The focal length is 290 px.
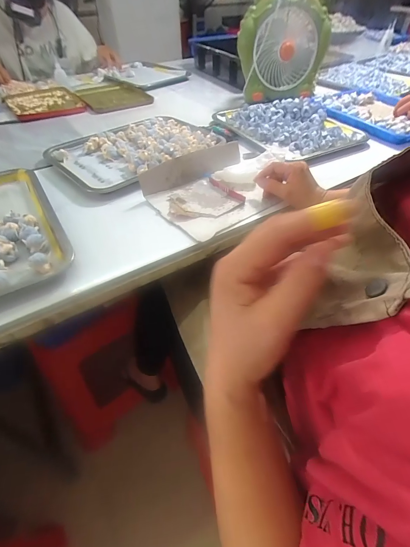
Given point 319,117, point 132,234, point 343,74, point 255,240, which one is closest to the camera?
point 255,240

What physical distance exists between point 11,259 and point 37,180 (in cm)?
21.6

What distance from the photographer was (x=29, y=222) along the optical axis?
0.452 meters

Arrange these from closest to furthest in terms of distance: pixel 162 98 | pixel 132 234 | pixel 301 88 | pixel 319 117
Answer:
pixel 132 234 < pixel 319 117 < pixel 301 88 < pixel 162 98

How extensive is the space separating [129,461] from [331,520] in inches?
40.63

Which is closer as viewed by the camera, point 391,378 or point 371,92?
point 391,378

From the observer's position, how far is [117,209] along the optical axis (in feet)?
1.732

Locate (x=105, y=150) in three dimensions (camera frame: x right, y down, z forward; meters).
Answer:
(-0.227, -0.278, 0.666)

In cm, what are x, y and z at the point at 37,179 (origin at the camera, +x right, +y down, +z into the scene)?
(-32.0, -17.8, 55.9)

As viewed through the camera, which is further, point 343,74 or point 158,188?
point 343,74

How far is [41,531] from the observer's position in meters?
0.835

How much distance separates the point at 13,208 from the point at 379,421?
0.585 meters

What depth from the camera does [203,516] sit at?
93.7 cm

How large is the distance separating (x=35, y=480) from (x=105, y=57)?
1.989 meters

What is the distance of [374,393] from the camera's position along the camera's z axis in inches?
5.32

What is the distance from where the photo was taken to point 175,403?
3.741 feet

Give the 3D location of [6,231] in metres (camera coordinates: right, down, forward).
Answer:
(-0.293, -0.062, 0.432)

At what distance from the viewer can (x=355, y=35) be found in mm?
1548

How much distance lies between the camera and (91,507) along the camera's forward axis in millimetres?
935

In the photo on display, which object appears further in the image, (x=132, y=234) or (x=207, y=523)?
(x=207, y=523)

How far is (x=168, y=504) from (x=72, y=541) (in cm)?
28.1

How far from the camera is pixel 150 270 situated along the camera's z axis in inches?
16.58

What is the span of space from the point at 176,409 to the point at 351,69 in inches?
56.65
